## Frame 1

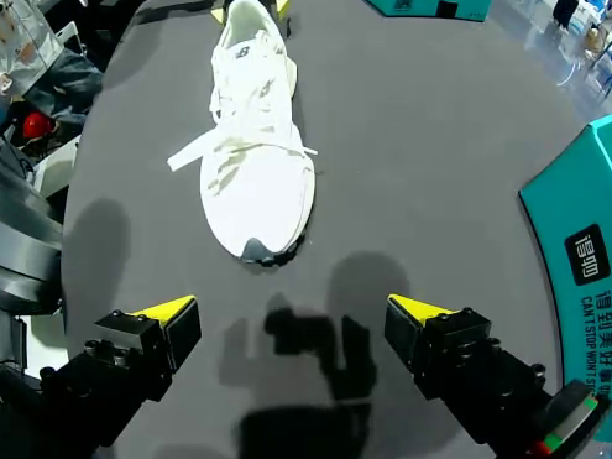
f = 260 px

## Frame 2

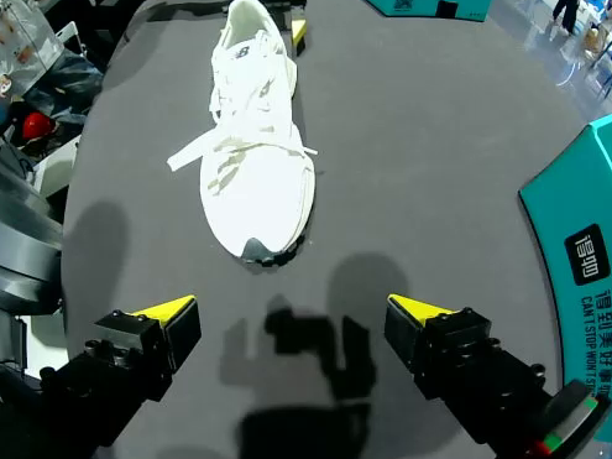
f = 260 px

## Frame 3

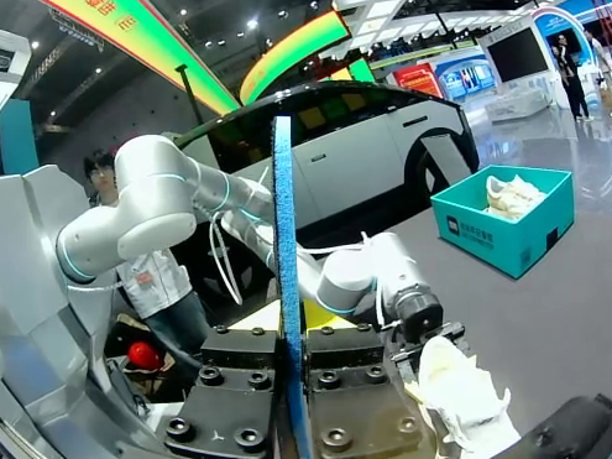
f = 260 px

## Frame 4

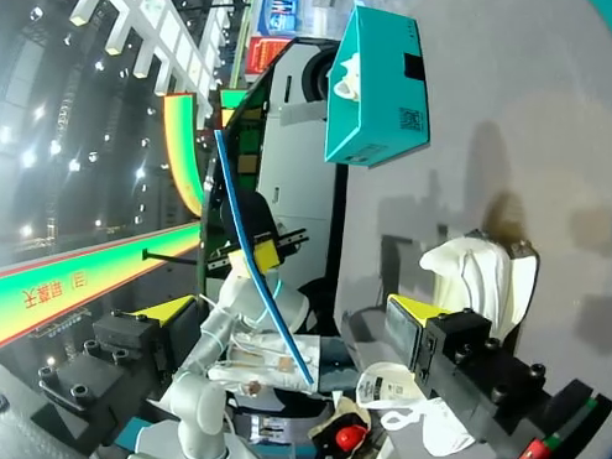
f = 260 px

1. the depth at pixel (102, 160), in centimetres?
413.9 cm.
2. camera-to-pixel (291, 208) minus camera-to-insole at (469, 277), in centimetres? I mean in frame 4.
251.8 cm.
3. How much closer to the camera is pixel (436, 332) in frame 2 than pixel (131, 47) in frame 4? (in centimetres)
389.1 cm.
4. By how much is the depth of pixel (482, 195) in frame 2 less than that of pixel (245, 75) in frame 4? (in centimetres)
557.6 cm.
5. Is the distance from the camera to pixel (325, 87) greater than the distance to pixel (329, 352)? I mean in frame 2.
Yes.
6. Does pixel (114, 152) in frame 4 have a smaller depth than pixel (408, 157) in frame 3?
No.
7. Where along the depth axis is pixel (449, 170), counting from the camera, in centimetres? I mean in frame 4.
37.3 cm.
